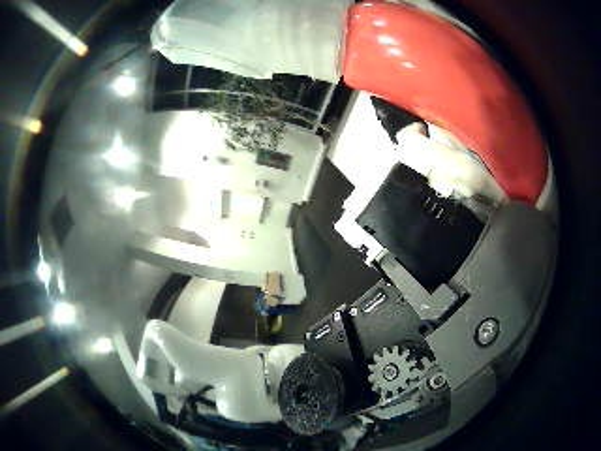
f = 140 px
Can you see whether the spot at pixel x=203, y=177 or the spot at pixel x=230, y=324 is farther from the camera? spot at pixel x=230, y=324
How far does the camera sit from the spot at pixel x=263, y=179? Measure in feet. 9.9
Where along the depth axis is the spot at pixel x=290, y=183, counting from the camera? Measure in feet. 10.5
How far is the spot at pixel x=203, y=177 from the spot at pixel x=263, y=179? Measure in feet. 4.4
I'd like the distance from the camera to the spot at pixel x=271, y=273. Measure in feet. 8.6
